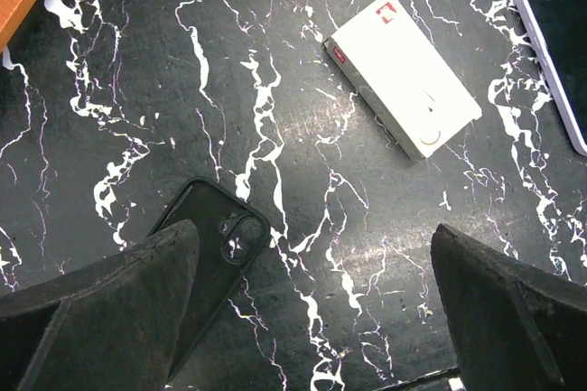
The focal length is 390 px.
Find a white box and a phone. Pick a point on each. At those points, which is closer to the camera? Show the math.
White box: pixel (397, 70), depth ≈ 27.4 cm
Phone: pixel (570, 0), depth ≈ 30.2 cm
Depths: 27.4 < 30.2
Closer: white box
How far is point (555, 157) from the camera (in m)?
0.315
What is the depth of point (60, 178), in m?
0.296
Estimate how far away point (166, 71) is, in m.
0.299
